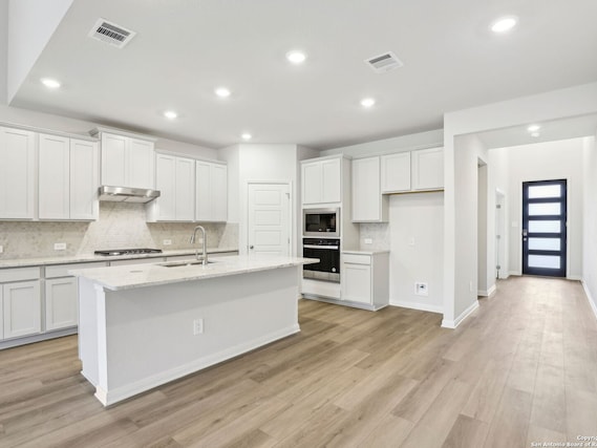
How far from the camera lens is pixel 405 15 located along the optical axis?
7.42 ft

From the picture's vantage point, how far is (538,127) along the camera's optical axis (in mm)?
4369

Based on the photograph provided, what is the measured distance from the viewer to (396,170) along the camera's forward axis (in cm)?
510

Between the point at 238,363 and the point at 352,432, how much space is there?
1.32 metres

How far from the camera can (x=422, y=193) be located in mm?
5159

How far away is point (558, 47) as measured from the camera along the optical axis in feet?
8.88

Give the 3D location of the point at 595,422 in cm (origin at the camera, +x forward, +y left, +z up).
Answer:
(226, -190, -127)

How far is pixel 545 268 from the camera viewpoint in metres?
8.48

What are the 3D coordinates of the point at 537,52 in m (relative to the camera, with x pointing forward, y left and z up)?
(2.78, -1.90, 1.36)

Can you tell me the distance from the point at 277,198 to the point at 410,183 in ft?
6.97

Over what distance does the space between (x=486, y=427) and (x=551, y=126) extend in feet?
12.5

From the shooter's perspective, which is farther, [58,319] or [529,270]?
[529,270]

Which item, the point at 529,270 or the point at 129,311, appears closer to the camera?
the point at 129,311

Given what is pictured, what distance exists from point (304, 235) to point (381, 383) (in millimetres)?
3281

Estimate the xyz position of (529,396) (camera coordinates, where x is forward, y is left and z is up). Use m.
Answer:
(2.59, -1.71, -1.28)

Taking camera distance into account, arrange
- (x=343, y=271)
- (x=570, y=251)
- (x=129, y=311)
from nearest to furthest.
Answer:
1. (x=129, y=311)
2. (x=343, y=271)
3. (x=570, y=251)

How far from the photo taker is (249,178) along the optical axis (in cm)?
570

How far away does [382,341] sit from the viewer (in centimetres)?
374

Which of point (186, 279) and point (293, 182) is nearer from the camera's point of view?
point (186, 279)

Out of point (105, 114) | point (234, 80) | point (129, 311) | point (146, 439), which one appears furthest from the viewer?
point (105, 114)

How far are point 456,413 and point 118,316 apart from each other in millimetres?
2459

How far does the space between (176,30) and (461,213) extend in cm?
385

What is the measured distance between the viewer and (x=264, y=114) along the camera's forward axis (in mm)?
4248
